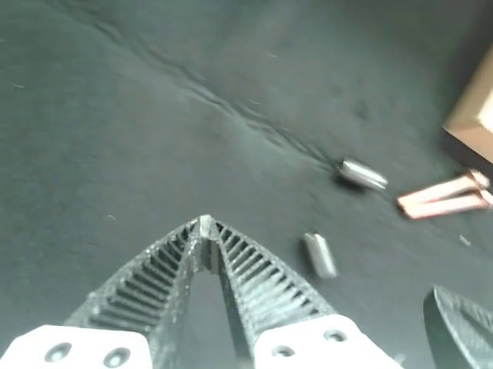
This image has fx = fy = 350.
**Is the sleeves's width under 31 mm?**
Yep.

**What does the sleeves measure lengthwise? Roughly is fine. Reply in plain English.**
In real life, the sleeves is about 36 mm long.

